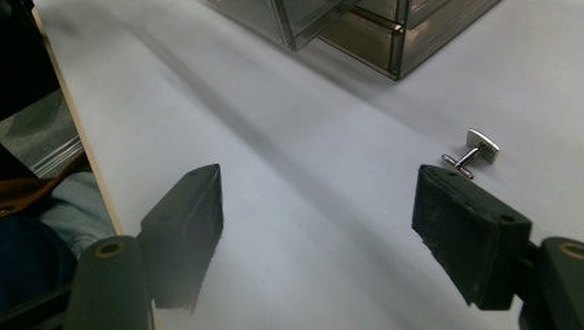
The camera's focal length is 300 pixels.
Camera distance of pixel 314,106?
192 mm
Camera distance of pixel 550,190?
135 mm
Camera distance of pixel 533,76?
169 mm
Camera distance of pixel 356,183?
158 mm
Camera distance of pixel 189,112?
215 mm
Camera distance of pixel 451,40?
197 mm
